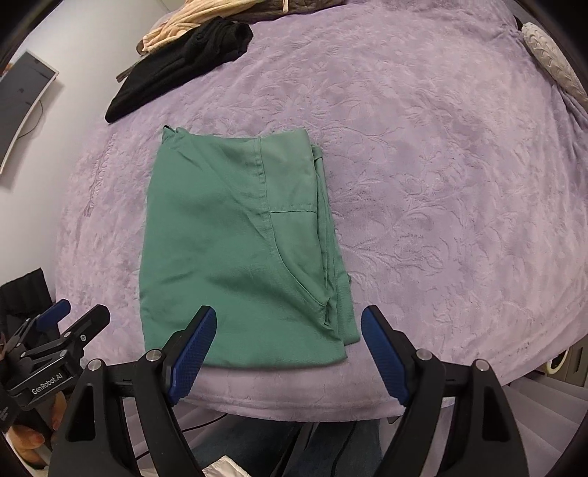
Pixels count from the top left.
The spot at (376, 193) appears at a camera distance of 10.0 in.
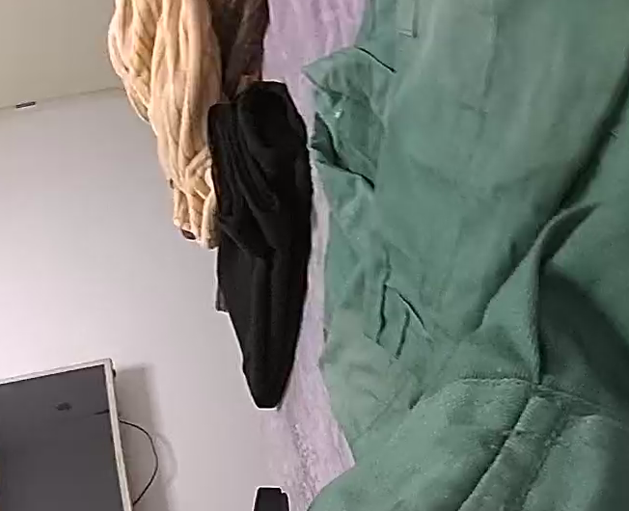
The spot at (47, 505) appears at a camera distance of 58.4 in.
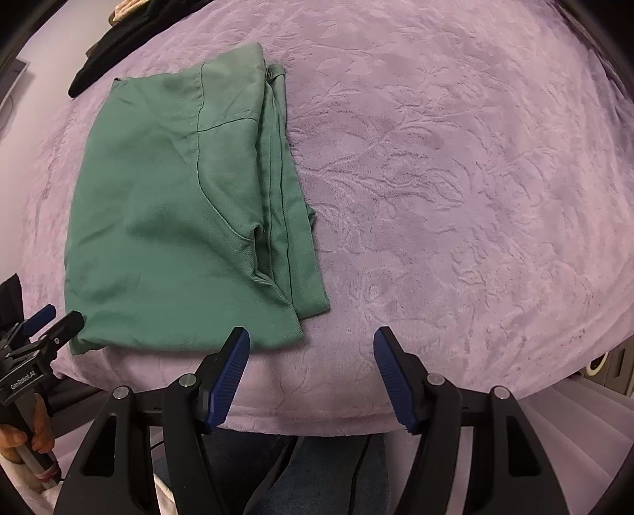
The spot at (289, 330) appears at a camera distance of 5.2 in.
